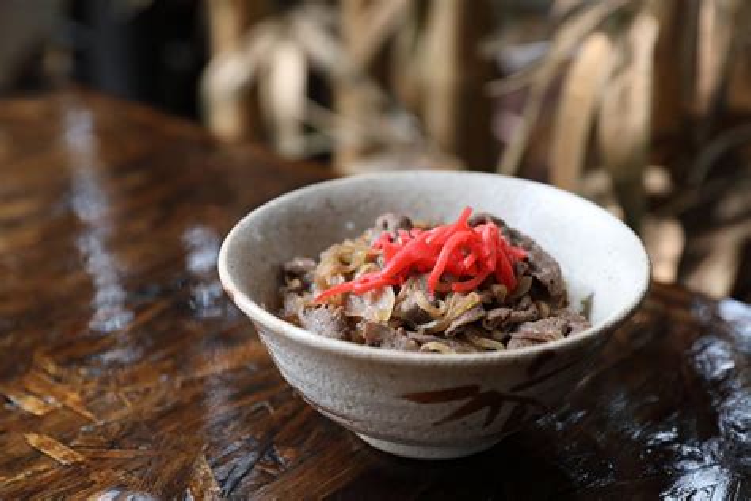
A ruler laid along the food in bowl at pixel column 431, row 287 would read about 107mm.
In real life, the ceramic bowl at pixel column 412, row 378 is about 146mm long.
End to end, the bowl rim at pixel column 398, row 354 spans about 148mm.
